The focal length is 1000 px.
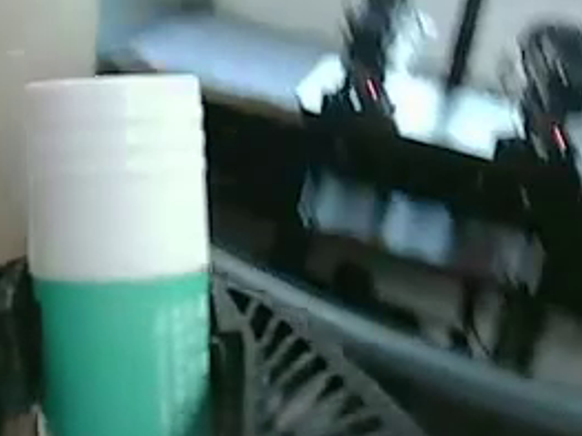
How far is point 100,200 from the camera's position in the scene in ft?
0.386

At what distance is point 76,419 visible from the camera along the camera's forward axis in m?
0.122

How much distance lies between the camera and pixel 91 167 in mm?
117

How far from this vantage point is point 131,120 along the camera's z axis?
117 millimetres

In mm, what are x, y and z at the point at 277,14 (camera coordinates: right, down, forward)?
(-23, -379, 1847)

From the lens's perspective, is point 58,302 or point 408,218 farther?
point 408,218

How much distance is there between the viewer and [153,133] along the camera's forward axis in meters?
0.118

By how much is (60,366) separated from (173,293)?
0.017m

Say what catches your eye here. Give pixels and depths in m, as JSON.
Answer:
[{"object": "glue stick", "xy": [127, 350], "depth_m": 0.120}]

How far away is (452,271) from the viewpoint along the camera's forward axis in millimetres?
1207

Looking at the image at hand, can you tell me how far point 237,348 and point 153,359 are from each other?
11mm

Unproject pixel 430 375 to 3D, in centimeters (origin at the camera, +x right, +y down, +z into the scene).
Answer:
(7.2, 8.2, 55.4)

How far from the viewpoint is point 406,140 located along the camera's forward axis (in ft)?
3.966

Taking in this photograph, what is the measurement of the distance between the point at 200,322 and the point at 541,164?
1088 millimetres

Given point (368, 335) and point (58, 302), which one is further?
point (368, 335)

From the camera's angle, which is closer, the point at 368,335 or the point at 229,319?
the point at 229,319

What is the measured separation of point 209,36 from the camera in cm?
167.8

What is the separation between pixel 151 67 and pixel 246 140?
0.188m
